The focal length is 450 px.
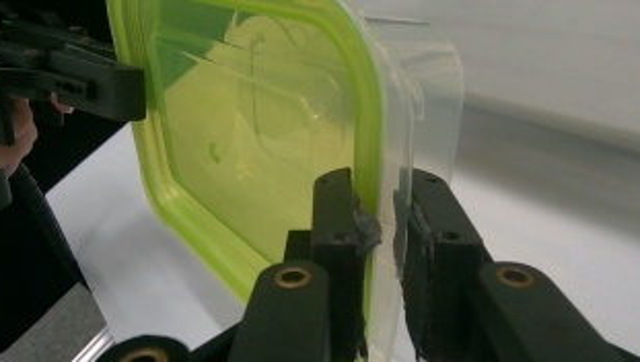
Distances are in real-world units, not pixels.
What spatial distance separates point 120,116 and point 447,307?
0.550 ft

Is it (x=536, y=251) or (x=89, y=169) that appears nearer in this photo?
(x=536, y=251)

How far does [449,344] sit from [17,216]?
49.08 inches

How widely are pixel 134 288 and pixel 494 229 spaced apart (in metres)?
0.26

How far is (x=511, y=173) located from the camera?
0.25 meters

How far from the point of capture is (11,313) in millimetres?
1190

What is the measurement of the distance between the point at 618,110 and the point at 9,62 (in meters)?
0.29

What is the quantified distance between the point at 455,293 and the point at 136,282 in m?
0.31

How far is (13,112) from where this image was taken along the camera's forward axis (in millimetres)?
242

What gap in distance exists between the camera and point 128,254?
36.4cm

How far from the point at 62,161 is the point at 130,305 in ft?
2.85

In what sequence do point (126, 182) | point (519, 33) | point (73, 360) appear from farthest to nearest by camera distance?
1. point (73, 360)
2. point (126, 182)
3. point (519, 33)

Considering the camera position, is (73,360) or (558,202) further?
(73,360)

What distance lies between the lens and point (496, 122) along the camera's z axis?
0.910 ft

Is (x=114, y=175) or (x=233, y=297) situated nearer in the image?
(x=233, y=297)

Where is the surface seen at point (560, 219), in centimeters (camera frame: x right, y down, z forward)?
(12.2, 1.9, 22.1)

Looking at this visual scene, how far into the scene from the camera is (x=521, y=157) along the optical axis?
0.832ft

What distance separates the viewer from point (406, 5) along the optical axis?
15.10 inches

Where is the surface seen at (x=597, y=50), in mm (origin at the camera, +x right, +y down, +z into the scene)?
(164, -77, 255)

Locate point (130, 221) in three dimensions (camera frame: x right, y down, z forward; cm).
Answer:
(-16.3, 3.5, 39.2)

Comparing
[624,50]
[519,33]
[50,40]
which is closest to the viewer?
[50,40]

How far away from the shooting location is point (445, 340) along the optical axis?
7.7cm

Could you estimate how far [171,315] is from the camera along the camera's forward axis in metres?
0.30
